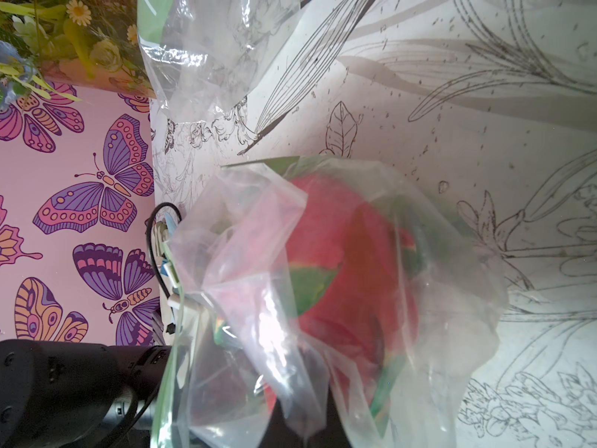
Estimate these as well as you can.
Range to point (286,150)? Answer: approx. 0.235 m
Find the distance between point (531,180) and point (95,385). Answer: approx. 0.276 m
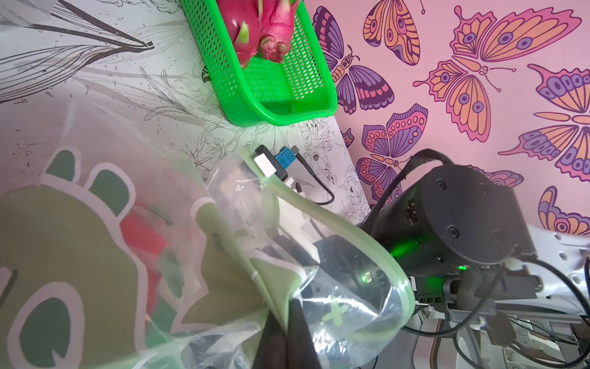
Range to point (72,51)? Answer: approx. 0.251 m
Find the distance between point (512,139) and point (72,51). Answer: approx. 0.754 m
